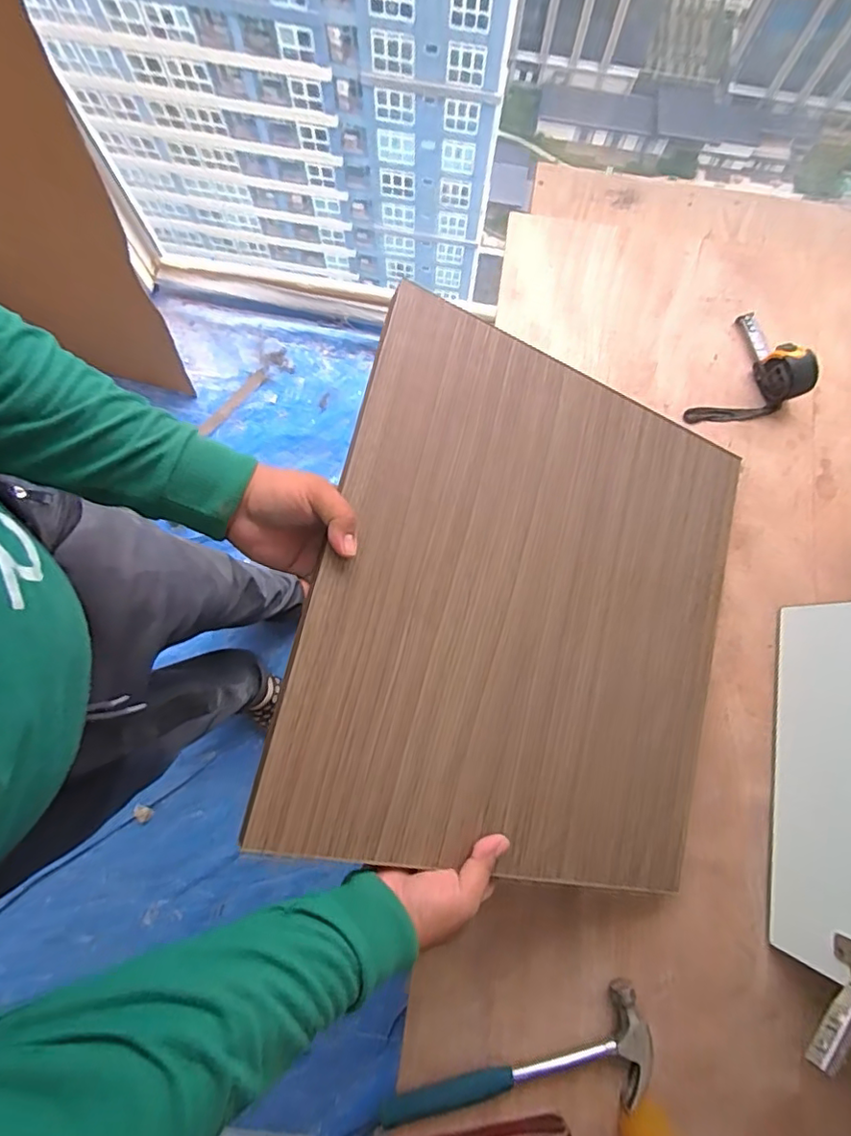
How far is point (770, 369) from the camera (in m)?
0.626
